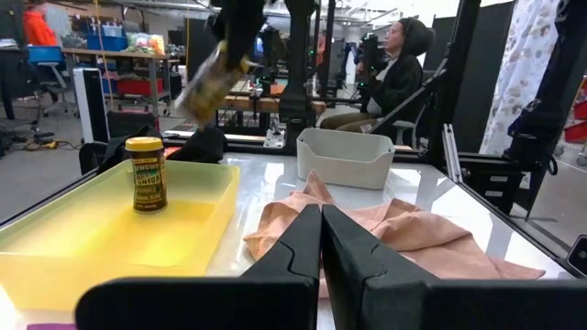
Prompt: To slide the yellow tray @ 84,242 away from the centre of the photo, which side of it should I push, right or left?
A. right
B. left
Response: A

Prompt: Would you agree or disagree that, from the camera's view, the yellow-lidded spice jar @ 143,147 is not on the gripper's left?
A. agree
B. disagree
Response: B

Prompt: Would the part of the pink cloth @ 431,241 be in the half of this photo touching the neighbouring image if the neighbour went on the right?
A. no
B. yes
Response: B

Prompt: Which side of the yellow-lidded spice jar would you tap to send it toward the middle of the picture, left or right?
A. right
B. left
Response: B

